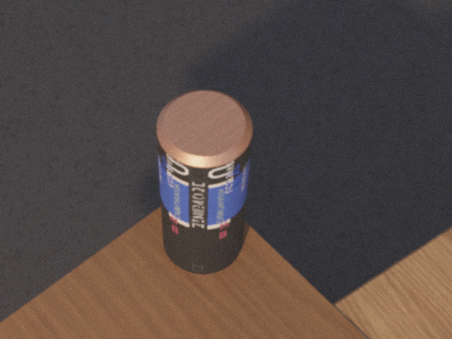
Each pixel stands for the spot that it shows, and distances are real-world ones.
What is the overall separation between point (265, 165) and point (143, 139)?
215 millimetres

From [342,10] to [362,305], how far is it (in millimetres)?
1213

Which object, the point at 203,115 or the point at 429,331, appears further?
the point at 429,331

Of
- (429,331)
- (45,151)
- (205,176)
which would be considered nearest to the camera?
(205,176)

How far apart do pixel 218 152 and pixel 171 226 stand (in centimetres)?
8.5

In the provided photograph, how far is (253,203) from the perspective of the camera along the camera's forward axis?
147.2 centimetres

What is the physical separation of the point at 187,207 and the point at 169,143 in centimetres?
5.0

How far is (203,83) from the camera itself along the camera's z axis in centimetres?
161.0

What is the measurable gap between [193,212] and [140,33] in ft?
3.922

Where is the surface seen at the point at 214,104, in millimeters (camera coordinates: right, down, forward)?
(-6, -36, 498)

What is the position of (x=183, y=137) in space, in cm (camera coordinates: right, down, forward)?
(-2.3, -1.7, 48.5)

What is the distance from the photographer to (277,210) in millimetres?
1466

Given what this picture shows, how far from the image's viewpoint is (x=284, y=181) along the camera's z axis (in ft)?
4.913

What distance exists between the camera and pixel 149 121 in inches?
61.38

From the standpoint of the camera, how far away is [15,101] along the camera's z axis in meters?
1.575

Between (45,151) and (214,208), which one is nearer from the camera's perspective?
(214,208)

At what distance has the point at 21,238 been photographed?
1.423 m

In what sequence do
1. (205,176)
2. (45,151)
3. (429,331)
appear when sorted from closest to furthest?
(205,176) < (429,331) < (45,151)

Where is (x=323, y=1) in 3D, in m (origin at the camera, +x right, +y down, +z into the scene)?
(0.189, -0.326, 1.733)

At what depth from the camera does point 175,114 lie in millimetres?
493

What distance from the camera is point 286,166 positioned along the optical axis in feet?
4.971

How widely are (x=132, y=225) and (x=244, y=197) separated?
924 millimetres
